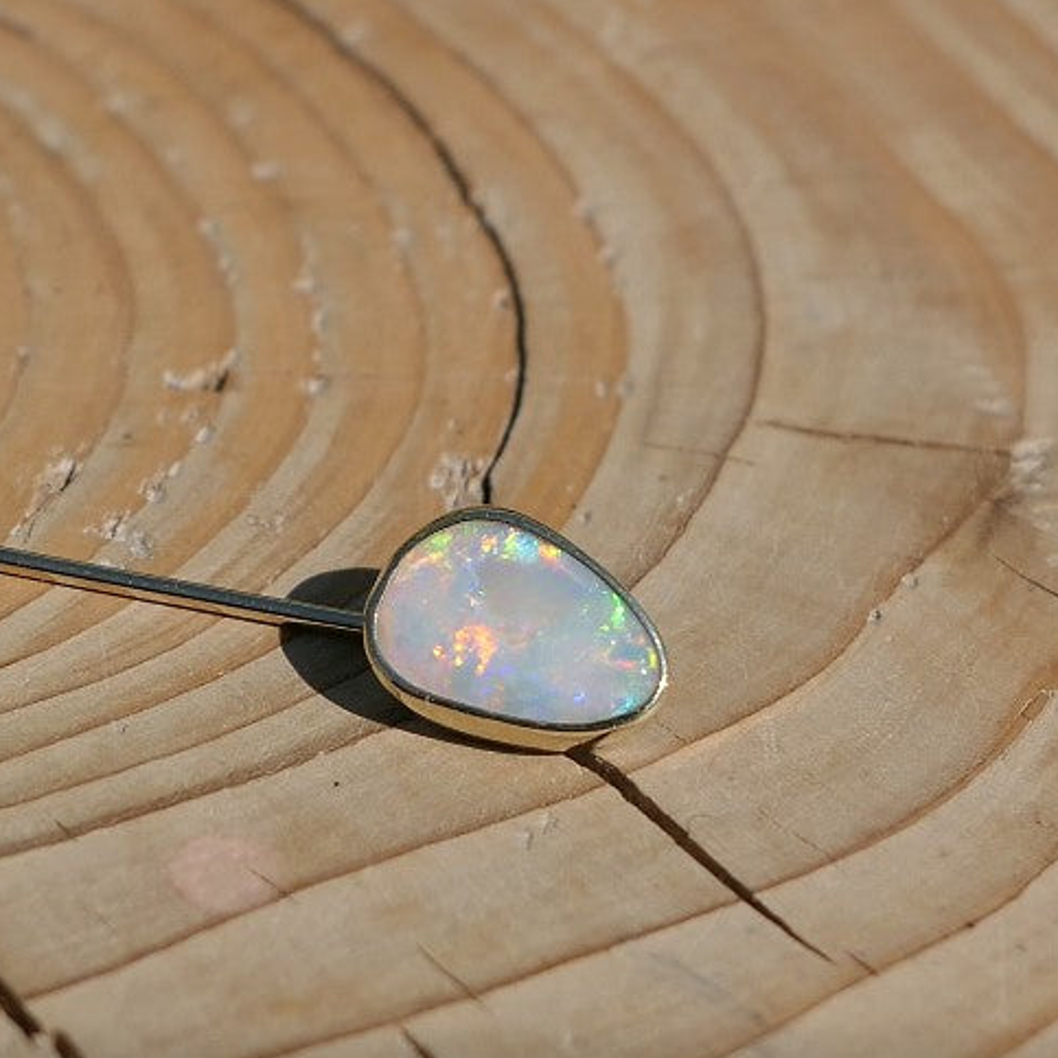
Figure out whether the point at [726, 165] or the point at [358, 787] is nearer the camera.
the point at [358, 787]
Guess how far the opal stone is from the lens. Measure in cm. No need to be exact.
around 13 cm
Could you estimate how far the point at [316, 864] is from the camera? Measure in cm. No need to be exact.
around 12 cm
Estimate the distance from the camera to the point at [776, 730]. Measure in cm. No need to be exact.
around 13 cm
